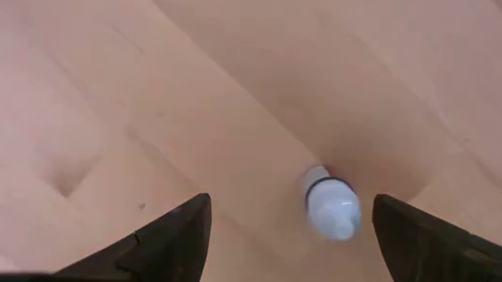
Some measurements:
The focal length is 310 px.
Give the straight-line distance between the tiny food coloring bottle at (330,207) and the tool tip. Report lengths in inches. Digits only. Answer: 0.4
